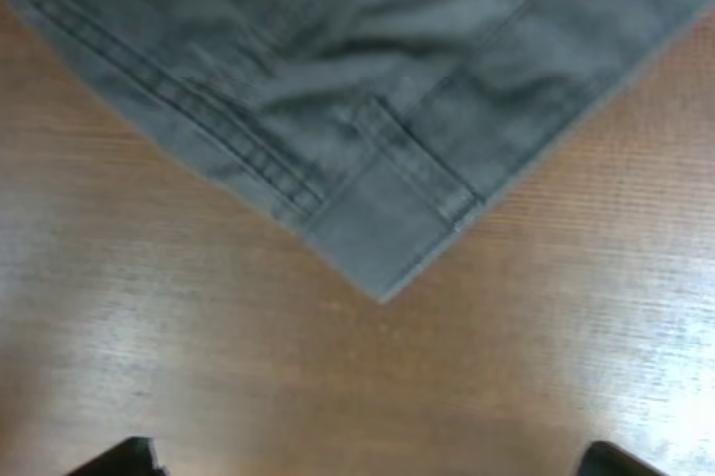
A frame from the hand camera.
end effector to the dark garment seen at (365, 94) axial (inches): 5
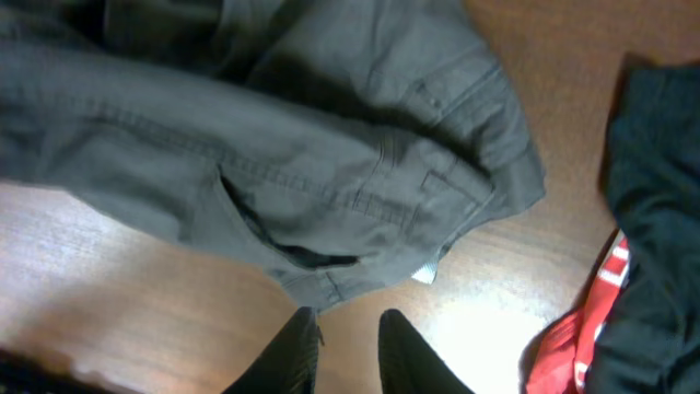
end effector to the dark garment seen at (648, 348) axial (inches): 5
